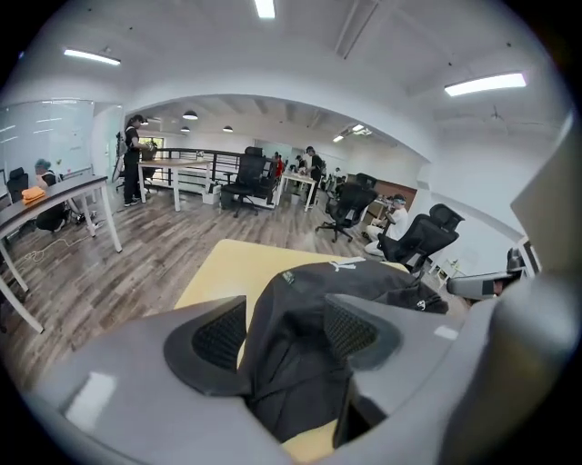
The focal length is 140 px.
### Depth to the spot at (327,241), please. No need to be exact.
Roughly 2.2 meters

### What's the difference between how far the spot at (181,207) is and how far the spot at (415,247) is from the camera? No need to be exact.
Roughly 1.0 meters

### How far away from the viewer does the spot at (239,179) sit? No need to be exact.
Roughly 2.4 meters

### Let me know the depth of the spot at (235,231). No need to be exact.
Roughly 1.8 meters

